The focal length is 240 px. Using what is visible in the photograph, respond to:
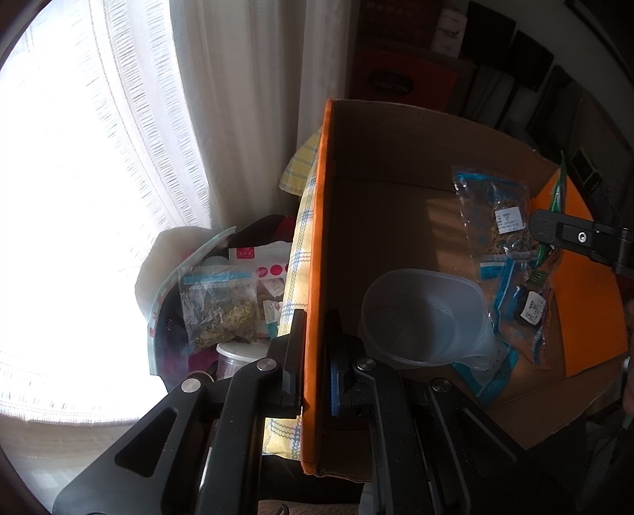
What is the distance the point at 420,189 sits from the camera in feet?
0.756

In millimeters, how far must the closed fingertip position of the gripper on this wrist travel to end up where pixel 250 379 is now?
64

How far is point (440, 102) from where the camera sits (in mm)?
524

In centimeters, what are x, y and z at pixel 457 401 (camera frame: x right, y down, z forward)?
(4.4, 4.0, 5.6)

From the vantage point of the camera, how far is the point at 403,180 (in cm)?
22.9

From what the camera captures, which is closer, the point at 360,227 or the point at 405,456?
the point at 405,456

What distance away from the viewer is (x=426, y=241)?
0.684 ft

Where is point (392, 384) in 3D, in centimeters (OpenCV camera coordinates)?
(2.5, 3.6, 6.6)

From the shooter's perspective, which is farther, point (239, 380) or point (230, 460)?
point (239, 380)

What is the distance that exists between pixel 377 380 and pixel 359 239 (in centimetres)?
15.4

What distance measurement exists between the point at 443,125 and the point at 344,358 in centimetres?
21.2

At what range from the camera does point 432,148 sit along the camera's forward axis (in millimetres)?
192

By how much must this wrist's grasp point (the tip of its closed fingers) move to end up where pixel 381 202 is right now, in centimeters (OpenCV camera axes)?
(6.9, -9.8, 9.5)

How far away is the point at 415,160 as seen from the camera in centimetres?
20.6

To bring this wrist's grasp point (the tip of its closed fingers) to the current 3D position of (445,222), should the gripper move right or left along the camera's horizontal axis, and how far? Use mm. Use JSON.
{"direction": "right", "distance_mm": 136}

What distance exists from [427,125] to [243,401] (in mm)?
234

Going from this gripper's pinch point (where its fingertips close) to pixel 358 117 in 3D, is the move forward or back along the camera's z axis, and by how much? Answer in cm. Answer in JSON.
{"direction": "forward", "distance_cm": 4.8}

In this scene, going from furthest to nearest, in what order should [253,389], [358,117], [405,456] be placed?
[358,117]
[253,389]
[405,456]

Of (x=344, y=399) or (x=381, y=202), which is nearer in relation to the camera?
(x=344, y=399)

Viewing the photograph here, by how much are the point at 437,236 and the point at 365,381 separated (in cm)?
18.6

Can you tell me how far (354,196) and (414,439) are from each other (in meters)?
0.213

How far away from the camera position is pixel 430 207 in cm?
22.2

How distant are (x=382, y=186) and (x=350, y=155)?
0.152 ft

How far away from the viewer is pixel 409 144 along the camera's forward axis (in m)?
0.191

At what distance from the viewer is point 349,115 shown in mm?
178

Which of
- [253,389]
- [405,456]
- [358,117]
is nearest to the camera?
[405,456]

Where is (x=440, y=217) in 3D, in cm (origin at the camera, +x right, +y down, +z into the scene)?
(13.1, -5.1, 21.8)
